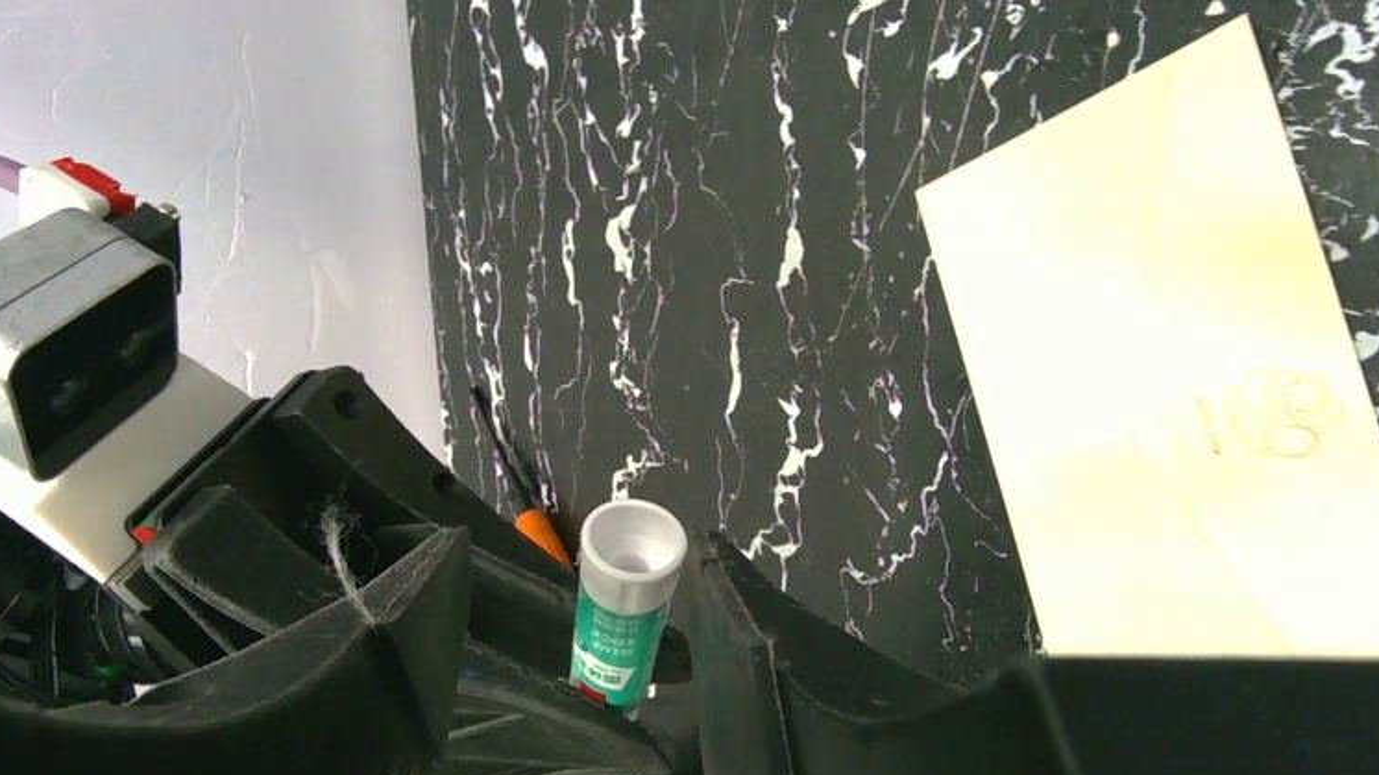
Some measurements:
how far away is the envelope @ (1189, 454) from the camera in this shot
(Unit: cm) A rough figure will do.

25 centimetres, roughly.

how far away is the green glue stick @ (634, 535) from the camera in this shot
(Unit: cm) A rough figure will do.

15 centimetres, roughly.

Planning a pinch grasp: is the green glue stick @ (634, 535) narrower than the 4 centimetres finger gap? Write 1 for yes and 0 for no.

1

